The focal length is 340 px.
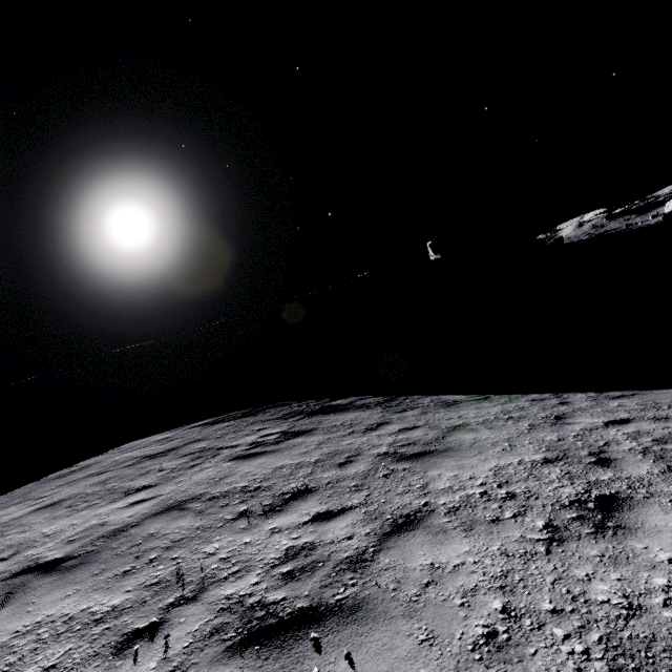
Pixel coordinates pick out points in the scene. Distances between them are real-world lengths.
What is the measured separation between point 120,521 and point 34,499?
625 cm

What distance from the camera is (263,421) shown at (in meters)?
12.4

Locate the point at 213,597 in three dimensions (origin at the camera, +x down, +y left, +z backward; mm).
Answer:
(2603, 1215, -3338)

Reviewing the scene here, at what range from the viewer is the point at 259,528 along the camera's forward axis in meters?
4.68

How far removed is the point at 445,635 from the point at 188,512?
4.59 m

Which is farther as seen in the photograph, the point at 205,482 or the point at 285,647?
the point at 205,482

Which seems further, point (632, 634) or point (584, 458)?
point (584, 458)

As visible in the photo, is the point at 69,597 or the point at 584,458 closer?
the point at 69,597

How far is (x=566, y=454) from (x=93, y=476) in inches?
485

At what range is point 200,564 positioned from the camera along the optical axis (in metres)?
4.02

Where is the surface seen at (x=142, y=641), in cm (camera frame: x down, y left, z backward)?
(265, 169, -292)

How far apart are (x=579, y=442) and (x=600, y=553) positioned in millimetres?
3381

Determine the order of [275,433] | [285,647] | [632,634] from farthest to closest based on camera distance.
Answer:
[275,433] → [285,647] → [632,634]

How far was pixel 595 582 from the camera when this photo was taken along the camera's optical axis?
268cm

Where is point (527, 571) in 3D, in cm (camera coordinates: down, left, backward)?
(205, -166, -292)

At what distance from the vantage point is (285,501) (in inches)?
214

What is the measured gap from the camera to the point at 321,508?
4.96 metres

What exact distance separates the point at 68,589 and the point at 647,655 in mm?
5534

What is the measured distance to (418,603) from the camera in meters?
2.78

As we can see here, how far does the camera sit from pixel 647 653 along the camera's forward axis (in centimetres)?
206

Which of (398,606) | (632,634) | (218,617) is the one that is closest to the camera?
(632,634)

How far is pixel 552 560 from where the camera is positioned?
3.01 meters

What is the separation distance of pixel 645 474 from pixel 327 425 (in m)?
7.18
